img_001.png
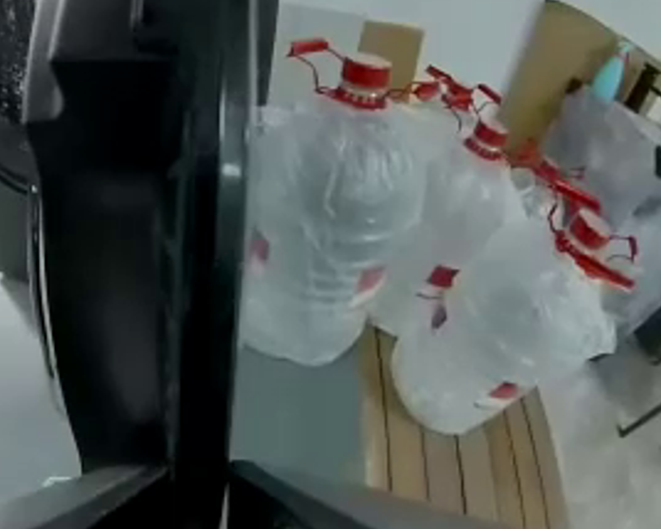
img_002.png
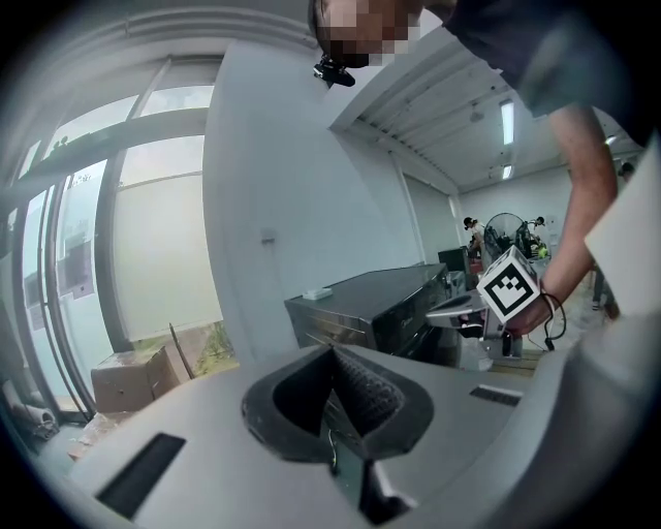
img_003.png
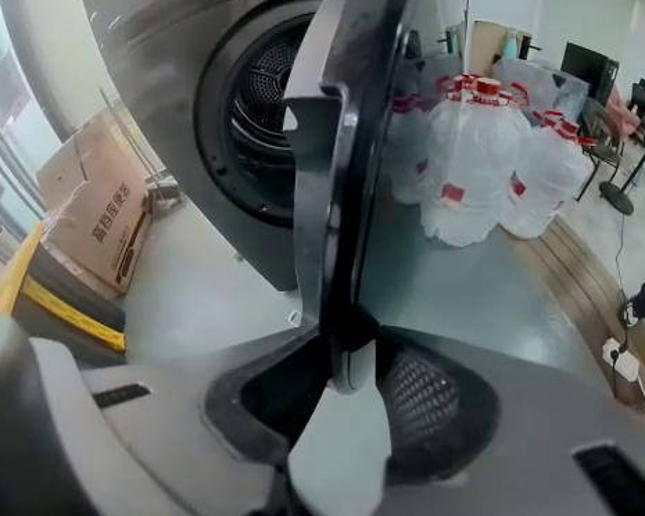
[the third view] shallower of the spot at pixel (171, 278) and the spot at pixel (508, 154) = the spot at pixel (508, 154)
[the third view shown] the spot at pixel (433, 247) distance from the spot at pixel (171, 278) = 114 cm
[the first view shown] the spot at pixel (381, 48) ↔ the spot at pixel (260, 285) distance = 91 cm
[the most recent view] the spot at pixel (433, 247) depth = 70 cm
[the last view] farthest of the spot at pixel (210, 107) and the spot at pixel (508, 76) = the spot at pixel (508, 76)
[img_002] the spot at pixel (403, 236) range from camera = 191 cm
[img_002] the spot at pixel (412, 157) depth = 231 cm
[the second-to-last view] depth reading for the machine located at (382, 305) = 36 cm
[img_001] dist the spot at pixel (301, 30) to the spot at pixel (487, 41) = 67 cm
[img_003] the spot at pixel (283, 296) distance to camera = 75 cm
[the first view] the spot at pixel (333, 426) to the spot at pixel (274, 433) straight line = 12 cm
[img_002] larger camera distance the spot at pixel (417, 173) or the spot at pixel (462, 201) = the spot at pixel (462, 201)
